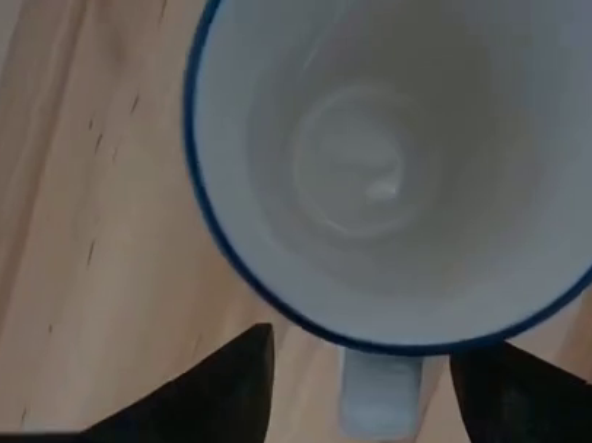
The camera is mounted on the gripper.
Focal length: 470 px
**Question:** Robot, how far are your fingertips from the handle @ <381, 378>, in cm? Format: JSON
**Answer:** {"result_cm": 1.1}

